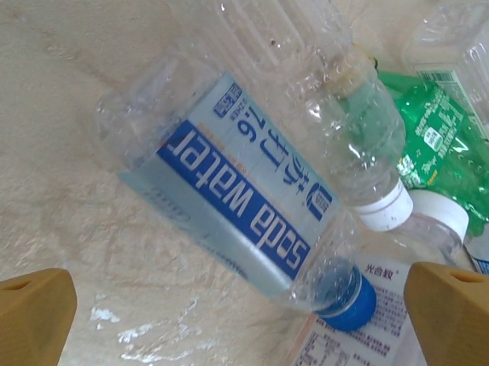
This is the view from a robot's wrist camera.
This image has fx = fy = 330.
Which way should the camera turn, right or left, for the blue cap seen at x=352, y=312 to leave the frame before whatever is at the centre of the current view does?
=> left
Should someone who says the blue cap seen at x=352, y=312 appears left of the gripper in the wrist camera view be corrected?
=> yes
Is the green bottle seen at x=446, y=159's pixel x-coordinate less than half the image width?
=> no
